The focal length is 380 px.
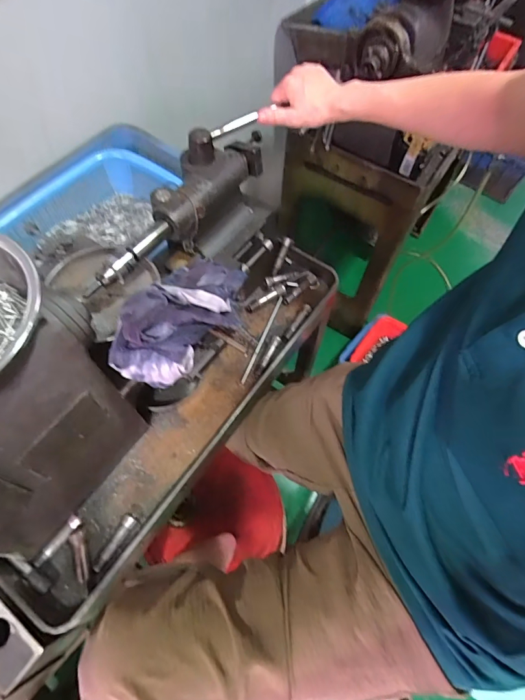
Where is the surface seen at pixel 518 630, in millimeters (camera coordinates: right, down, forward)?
(205, 226, 307)

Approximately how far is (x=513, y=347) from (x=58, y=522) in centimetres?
56.0

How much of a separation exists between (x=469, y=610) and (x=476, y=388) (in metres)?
0.208

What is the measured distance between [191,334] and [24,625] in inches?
15.86

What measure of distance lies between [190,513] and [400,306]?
122.7 centimetres

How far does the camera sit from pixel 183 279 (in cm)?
45.9

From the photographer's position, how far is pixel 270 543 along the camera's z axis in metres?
0.816

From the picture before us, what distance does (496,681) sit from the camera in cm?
34.2

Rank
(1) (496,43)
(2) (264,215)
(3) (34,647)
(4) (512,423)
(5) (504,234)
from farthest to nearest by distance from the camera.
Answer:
1. (5) (504,234)
2. (1) (496,43)
3. (2) (264,215)
4. (3) (34,647)
5. (4) (512,423)

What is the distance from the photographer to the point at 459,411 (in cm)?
27.9

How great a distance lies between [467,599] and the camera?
0.325 metres

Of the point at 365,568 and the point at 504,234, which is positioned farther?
the point at 504,234

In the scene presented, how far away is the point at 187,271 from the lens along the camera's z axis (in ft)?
1.533

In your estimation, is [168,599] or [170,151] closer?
[168,599]

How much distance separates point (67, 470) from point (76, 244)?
0.313 m

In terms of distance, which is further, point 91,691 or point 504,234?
point 504,234

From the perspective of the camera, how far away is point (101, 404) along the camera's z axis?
480 mm

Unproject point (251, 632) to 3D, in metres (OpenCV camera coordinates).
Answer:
(-0.011, 0.268, 0.362)

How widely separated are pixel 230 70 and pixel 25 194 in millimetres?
905

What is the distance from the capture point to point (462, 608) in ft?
1.075

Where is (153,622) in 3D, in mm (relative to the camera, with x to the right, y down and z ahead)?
(-109, 273, 383)

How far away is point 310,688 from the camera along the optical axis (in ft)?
1.155

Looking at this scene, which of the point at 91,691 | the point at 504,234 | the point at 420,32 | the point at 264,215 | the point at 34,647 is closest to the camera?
the point at 91,691
